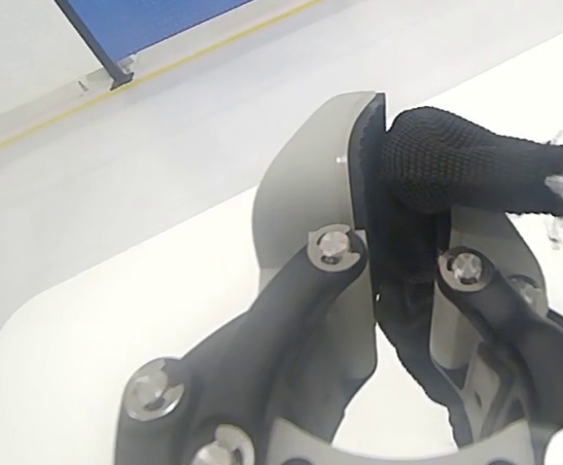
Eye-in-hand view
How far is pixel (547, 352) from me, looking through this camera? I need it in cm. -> 7.3 centimeters
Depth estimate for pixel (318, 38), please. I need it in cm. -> 259.5 centimeters
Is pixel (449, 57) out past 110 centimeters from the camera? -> yes
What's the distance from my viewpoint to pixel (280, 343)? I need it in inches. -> 3.3 inches
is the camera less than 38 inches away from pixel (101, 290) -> yes
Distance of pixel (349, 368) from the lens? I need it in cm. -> 9.9 centimeters
